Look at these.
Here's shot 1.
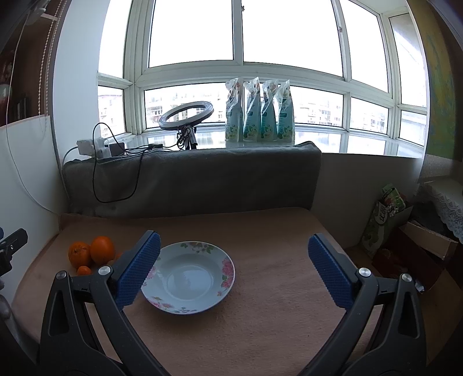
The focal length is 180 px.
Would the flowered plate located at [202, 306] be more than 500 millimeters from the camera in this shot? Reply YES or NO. NO
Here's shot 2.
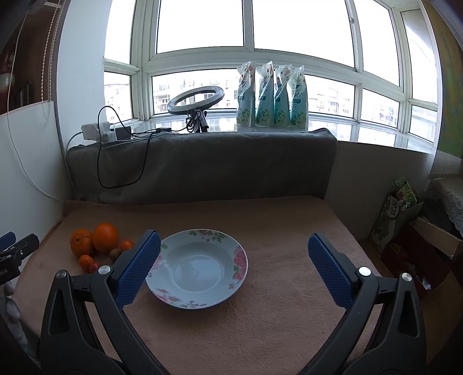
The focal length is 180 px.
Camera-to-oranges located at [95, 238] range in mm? 289 millimeters
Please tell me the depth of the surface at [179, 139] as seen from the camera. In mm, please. 403 millimeters
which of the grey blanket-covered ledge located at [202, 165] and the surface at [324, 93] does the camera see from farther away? the surface at [324, 93]
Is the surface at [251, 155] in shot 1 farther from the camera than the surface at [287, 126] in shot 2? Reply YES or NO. NO
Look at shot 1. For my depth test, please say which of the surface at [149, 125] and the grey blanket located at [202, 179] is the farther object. the surface at [149, 125]
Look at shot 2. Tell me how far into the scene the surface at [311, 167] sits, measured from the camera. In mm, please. 444 millimeters
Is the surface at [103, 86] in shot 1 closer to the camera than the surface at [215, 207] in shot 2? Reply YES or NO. NO
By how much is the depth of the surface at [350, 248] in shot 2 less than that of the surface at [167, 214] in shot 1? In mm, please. 163 millimeters
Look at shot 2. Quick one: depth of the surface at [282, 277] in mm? 268 millimeters
